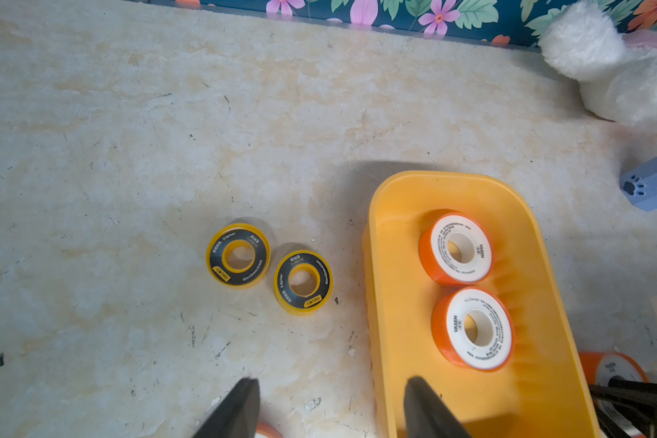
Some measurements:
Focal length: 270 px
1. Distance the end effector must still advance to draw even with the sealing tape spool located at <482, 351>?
10.6cm more.
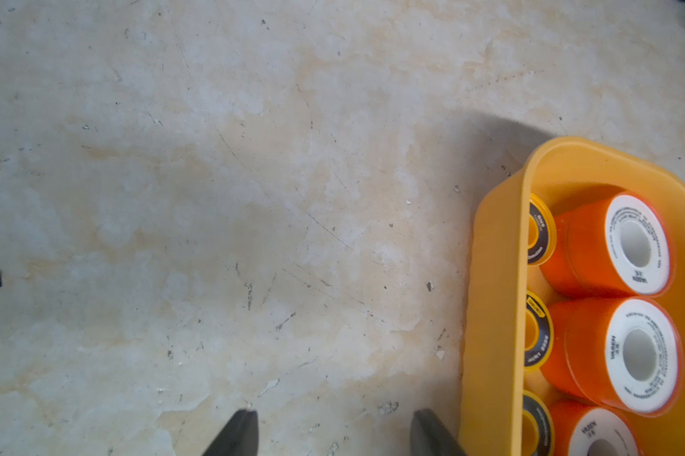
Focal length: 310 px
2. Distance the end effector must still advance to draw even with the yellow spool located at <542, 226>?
15.7cm more.
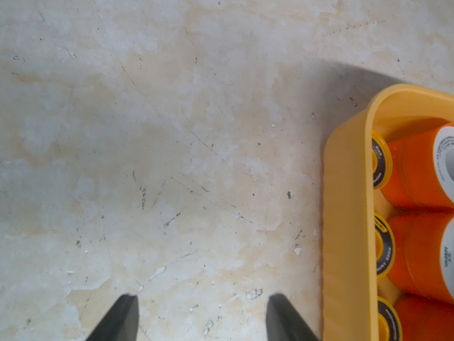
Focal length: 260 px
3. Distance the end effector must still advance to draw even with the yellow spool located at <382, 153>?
14.2cm more.
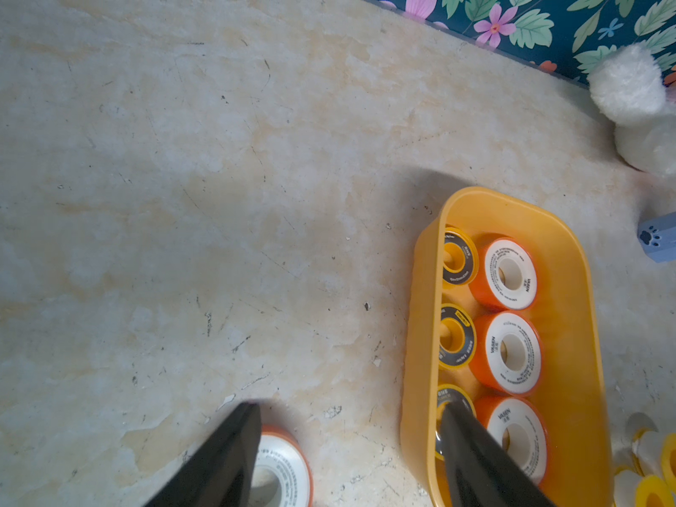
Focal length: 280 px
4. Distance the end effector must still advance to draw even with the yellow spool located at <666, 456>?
10.9cm more.
